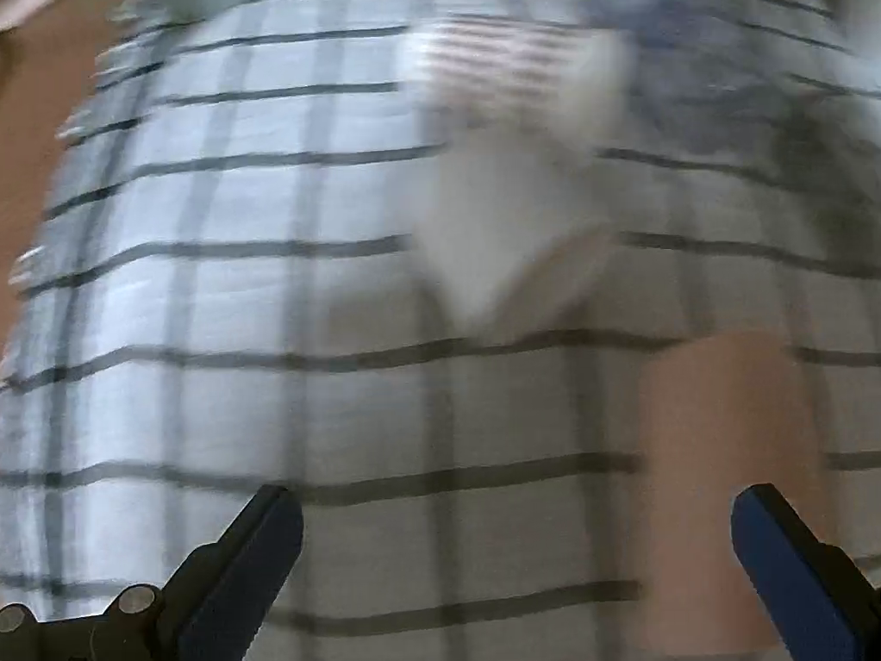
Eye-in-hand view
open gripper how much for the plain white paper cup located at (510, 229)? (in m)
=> 0.067
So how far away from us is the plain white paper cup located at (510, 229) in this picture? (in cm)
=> 17.0
